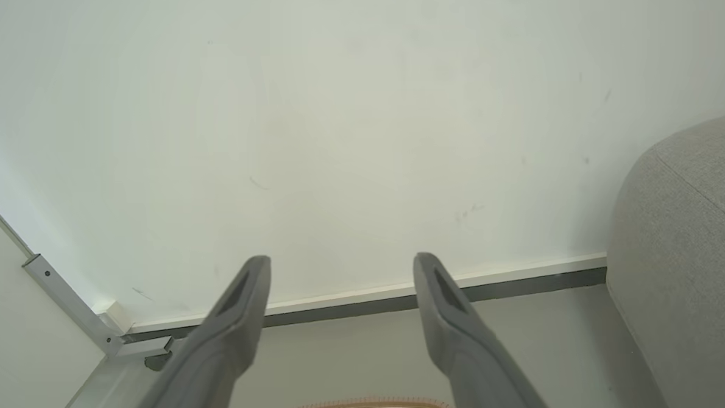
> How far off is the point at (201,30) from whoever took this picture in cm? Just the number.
54.9
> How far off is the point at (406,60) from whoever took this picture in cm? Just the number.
53.3
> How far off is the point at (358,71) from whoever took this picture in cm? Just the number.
54.9
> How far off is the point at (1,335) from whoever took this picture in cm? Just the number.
63.2
